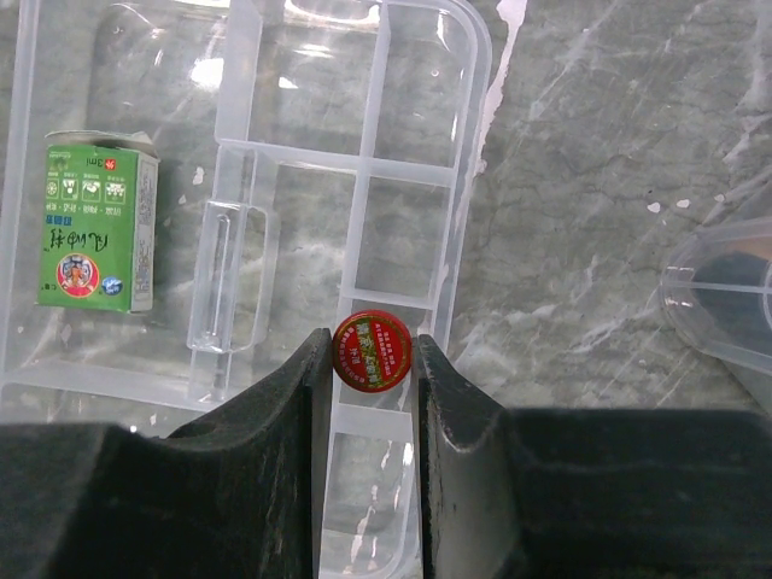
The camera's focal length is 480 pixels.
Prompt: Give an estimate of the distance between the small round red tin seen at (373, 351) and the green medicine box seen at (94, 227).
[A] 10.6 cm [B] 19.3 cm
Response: A

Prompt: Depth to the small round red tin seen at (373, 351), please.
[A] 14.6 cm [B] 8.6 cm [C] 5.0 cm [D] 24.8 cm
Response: A

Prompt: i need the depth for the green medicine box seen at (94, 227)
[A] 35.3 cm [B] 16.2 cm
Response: B

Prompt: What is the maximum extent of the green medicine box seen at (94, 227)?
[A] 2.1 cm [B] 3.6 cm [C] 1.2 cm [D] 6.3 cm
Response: D

